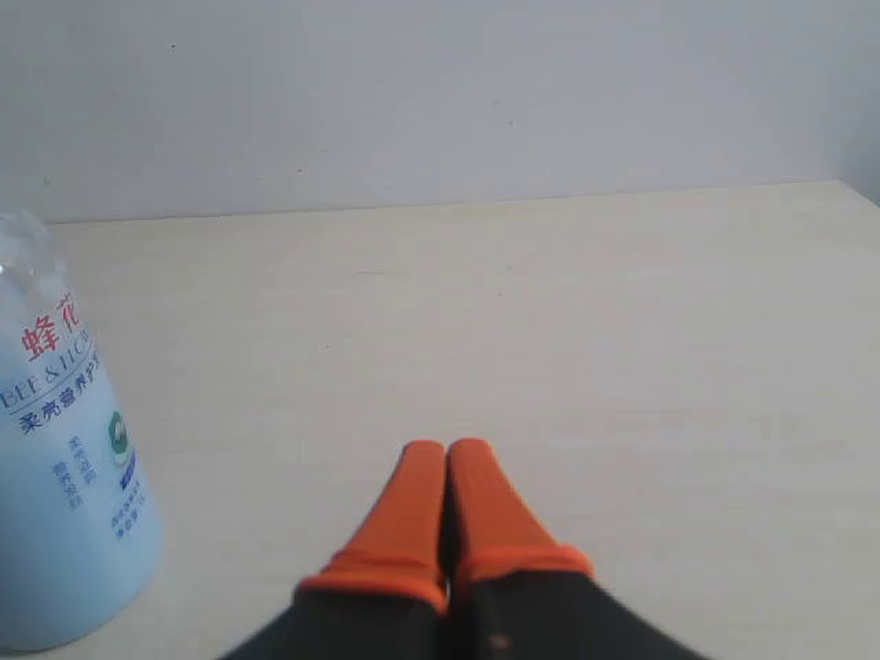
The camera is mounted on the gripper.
fingertip distance (the bottle):
9 inches
